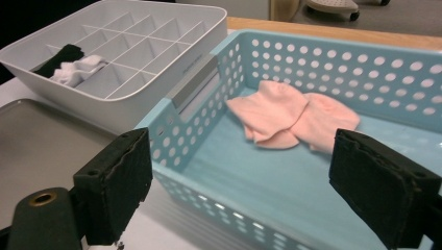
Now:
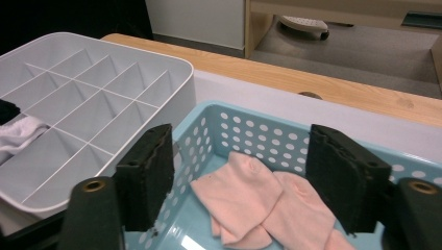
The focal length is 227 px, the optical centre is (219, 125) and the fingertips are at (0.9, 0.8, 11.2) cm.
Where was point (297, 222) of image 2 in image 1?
[321, 123]
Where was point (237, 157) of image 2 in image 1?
[266, 84]
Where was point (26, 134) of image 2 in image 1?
[93, 63]
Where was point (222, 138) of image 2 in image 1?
[253, 68]
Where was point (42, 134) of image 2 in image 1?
[103, 67]
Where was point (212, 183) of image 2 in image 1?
[244, 102]
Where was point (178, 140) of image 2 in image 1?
[217, 54]
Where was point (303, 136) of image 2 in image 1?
[328, 50]
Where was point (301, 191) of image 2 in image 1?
[326, 106]
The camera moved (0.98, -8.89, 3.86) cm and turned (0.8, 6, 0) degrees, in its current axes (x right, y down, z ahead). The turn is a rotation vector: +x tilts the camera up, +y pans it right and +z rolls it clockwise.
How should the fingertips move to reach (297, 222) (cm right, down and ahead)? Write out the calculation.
In image 1: (321, 123)
Lens distortion: small
With the camera's turn undone = (321, 123) rotated by (-0.8, -6, 0) degrees = (294, 126)
Disparity in y = 126 - 222 = -96 px
Pixels from centre = 126 - 125 = 1 px
Depth = (focal length · move down - pixels from centre · move ahead) / disparity = (227 · (-8.89) - 1 · 3.86) / (-96) = (-2018.03 - 3.86) / (-96) = -2021.89 / (-96) = 21.1 cm
Right of the camera = (x - centre x) · depth / focal length = (297 - 219) · 21.1 / 227 = 7.3 cm
Down from the camera = (y - centre y) · depth / focal length = (222 - 125) · 21.1 / 227 = 9.0 cm
Offset = (right, down, depth) - fingertips = (7.3, 9.0, 21.1) - (0.9, 0.8, 11.2) = (6.4, 8.2, 9.9) cm
Is that point where the fingertips would close? no
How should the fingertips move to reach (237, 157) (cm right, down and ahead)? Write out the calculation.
In image 1: (266, 84)
Lens distortion: small
With the camera's turn undone = (266, 84) rotated by (-0.8, -6, 0) degrees = (242, 88)
Disparity in y = 88 - 157 = -69 px
Pixels from centre = 88 - 125 = -37 px
Depth = (focal length · move down - pixels from centre · move ahead) / disparity = (227 · (-8.89) - (-37) · 3.86) / (-69) = (-2018.03 - (-142.82)) / (-69) = -1875.21 / (-69) = 27.2 cm
Right of the camera = (x - centre x) · depth / focal length = (237 - 219) · 27.2 / 227 = 2.2 cm
Down from the camera = (y - centre y) · depth / focal length = (157 - 125) · 27.2 / 227 = 3.8 cm
Offset = (right, down, depth) - fingertips = (2.2, 3.8, 27.2) - (0.9, 0.8, 11.2) = (1.3, 3.0, 16.0) cm
Is that point where the fingertips would close? no
